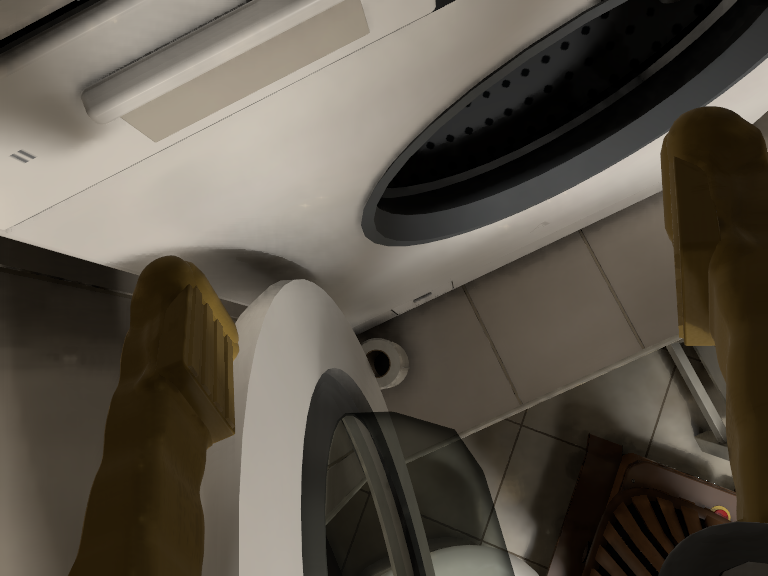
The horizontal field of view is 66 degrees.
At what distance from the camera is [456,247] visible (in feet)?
2.142

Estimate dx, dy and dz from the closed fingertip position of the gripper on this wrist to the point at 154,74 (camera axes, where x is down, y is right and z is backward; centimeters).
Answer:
(-5.2, -7.6, -3.8)

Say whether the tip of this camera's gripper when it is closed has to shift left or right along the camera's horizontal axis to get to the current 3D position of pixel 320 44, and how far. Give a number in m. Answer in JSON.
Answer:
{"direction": "left", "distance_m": 0.031}

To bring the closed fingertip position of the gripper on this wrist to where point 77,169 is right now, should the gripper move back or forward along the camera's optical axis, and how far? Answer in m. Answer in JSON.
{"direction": "forward", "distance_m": 0.079}

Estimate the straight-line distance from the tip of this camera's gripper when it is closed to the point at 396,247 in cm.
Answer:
40.3

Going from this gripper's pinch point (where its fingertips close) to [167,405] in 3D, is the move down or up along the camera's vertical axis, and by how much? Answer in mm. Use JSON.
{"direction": "down", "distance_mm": 32}

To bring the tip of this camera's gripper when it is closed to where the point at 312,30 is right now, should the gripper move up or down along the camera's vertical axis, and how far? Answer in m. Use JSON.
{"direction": "up", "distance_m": 0.074}

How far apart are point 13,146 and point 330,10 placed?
4.32 inches

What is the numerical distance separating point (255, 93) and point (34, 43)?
75 millimetres

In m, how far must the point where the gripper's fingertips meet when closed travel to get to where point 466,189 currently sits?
0.477

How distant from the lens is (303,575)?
0.925 feet

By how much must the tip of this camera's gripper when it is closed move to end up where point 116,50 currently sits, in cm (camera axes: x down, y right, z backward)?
(-5.7, -8.5, -3.5)

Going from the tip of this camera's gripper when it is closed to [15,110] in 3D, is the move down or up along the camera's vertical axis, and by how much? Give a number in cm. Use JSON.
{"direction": "up", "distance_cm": 4.1}

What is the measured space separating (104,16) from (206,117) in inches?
2.44

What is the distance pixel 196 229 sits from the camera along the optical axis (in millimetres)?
315

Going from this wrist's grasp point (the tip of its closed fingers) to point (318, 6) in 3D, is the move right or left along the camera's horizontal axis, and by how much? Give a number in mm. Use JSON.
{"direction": "left", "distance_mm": 28}

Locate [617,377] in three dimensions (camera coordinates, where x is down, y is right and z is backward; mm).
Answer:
(248, 648, -1648)

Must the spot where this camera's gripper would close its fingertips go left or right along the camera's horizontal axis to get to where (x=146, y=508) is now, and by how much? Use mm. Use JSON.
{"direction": "left", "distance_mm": 43}

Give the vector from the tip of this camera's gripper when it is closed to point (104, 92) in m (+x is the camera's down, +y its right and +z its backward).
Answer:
(-0.047, -0.091, -0.040)

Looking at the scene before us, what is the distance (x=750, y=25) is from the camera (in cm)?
45.4
